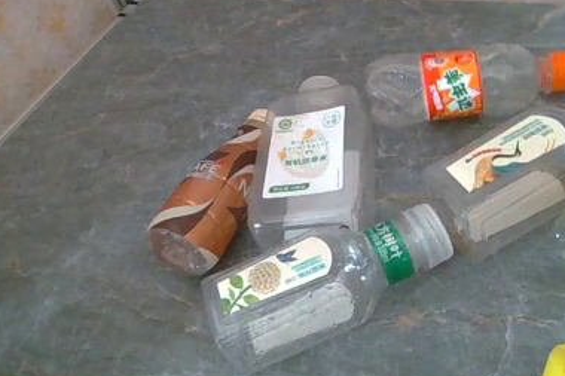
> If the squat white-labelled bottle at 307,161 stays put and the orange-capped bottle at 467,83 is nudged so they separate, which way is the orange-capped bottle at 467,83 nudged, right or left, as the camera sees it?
right
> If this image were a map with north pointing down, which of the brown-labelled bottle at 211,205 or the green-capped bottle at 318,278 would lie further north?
the green-capped bottle
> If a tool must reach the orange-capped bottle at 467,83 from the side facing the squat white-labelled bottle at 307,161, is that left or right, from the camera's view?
left
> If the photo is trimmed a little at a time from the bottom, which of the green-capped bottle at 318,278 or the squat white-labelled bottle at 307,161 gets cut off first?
the green-capped bottle
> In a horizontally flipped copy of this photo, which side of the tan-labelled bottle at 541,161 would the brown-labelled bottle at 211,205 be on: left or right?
right
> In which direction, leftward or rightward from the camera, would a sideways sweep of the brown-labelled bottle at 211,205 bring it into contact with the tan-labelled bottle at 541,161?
rightward
